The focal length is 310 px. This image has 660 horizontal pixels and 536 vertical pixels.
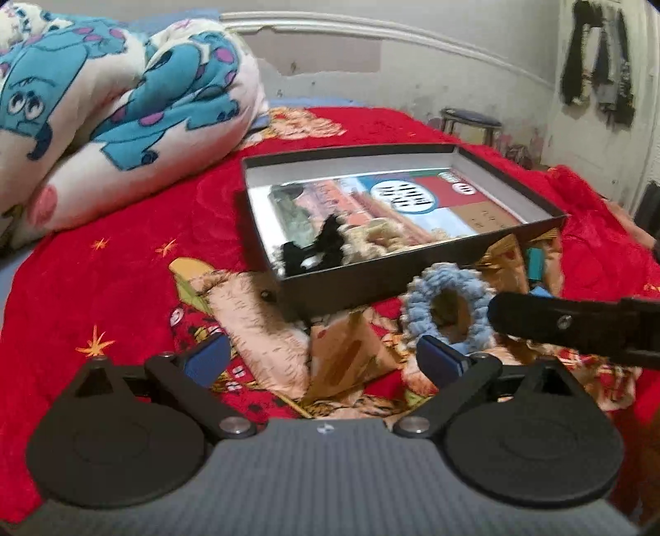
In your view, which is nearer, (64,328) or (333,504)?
(333,504)

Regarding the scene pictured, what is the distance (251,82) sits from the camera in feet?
1.383

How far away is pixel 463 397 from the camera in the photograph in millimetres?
70

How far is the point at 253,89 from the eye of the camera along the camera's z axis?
1.430 ft

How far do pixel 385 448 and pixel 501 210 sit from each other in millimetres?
363

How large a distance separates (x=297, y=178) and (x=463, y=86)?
5.661ft

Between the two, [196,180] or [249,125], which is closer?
[196,180]

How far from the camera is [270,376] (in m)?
0.173

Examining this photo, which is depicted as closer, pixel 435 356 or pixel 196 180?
pixel 435 356

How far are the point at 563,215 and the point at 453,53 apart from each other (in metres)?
1.631

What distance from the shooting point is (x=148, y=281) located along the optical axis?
0.745 feet

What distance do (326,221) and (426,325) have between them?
0.101 m

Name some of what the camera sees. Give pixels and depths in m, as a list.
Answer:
- black scrunchie [316,252]: 0.219 m
- shallow black cardboard box [413,272]: 0.218 m

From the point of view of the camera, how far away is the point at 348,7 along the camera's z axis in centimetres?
99.9

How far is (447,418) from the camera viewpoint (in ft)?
0.204

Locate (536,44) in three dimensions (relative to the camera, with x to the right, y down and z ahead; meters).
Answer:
(1.698, -1.758, 1.547)

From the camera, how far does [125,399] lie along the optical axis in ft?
0.197

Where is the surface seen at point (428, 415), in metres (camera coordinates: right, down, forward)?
(0.024, 0.036, 0.064)
